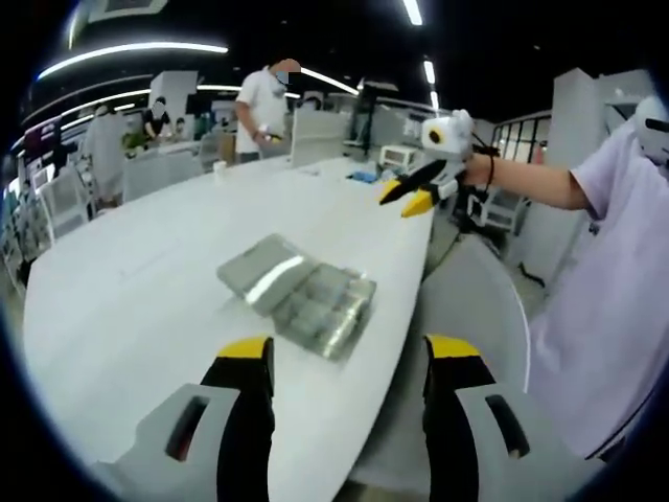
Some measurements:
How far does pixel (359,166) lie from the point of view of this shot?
1567 mm
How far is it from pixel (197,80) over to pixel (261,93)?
4446 mm
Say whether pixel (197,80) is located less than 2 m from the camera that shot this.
No
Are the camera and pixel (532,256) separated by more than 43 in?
Yes
